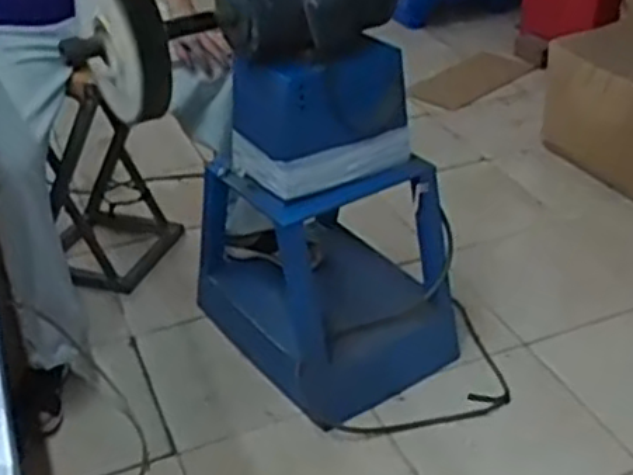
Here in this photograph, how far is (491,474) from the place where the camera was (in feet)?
5.502

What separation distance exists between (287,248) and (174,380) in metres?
0.377

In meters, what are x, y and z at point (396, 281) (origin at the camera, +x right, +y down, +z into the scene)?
(0.175, 0.096, 1.918)

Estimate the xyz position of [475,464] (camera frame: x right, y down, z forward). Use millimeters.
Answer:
(305, 435, 1694)

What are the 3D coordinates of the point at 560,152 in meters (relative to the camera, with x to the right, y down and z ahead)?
(0.750, -0.261, 2.688)

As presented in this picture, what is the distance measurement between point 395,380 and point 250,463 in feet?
1.152

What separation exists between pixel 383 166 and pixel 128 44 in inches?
22.86

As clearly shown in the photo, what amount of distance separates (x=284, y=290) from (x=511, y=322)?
58.1 centimetres

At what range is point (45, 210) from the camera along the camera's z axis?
179.7 cm

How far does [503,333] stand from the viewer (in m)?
2.007

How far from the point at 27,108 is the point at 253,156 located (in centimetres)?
45.5

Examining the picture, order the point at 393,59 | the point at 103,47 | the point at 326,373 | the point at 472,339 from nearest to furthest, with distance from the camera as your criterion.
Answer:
the point at 103,47, the point at 393,59, the point at 326,373, the point at 472,339

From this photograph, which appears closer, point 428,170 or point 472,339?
point 428,170

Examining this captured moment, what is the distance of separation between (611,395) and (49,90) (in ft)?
4.300

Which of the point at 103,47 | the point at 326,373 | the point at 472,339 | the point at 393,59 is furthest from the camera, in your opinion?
the point at 472,339

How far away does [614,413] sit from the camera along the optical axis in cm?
177.6

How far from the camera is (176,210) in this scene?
241.9 cm

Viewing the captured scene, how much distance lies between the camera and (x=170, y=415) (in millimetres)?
1804

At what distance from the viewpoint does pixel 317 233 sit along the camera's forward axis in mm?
2078

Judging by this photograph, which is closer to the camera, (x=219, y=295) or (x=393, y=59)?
(x=393, y=59)

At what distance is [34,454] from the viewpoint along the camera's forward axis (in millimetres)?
1700

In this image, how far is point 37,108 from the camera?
5.708 ft
